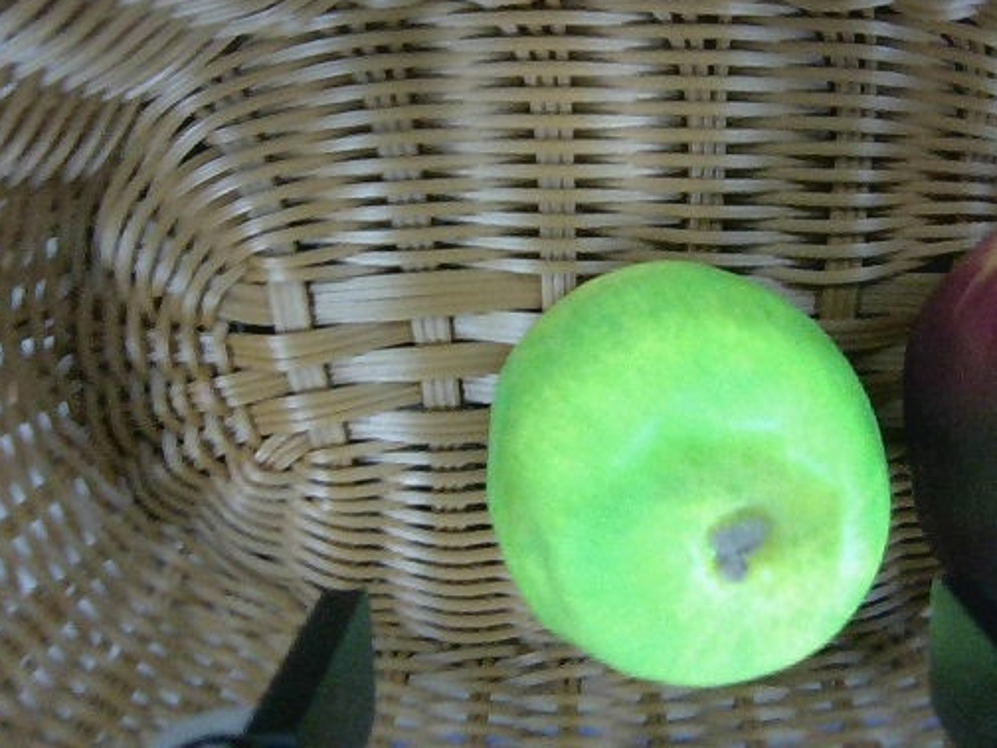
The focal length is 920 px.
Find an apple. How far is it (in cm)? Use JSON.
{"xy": [689, 479], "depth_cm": 15.3}
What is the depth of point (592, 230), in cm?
21.1
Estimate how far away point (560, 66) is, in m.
0.198
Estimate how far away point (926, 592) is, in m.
0.242
